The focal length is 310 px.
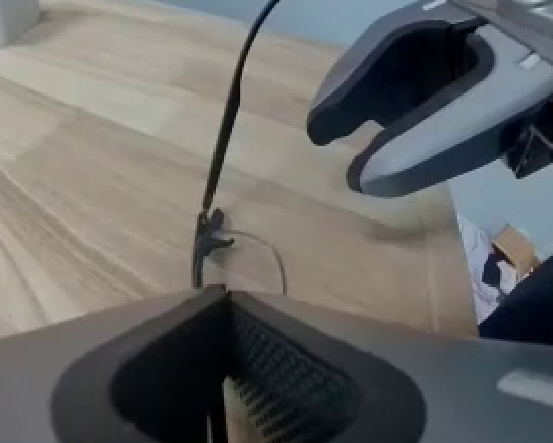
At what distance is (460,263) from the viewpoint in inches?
8.71

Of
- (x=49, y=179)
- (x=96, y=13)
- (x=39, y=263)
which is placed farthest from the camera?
(x=96, y=13)

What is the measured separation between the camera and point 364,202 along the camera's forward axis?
23.3cm

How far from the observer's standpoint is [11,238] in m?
0.135

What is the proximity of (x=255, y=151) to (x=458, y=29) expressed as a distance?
0.161 meters

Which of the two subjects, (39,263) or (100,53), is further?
(100,53)

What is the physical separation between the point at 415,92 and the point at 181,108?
0.609 ft

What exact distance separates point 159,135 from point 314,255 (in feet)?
0.469

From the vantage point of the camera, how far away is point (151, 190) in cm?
18.5

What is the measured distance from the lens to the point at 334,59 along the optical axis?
41.5 centimetres

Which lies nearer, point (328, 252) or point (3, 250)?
point (3, 250)

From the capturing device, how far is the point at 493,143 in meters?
0.118

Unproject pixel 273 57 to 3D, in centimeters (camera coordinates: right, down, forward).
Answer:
(0.1, -21.2, 36.3)

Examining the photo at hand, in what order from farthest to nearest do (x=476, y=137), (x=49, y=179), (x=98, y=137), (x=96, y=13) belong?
(x=96, y=13)
(x=98, y=137)
(x=49, y=179)
(x=476, y=137)

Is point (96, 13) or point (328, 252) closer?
point (328, 252)

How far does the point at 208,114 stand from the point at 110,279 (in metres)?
0.163

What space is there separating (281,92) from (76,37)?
10.49 inches

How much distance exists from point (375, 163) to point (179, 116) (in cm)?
17.8

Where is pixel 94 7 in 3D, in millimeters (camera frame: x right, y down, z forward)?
(-286, -333, 350)

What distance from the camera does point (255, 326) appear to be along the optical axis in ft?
0.337

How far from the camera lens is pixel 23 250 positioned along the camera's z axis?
13.5 centimetres

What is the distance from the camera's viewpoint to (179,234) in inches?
6.84

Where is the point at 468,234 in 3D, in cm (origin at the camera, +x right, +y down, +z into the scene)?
(66.4, 7.0, 103.0)
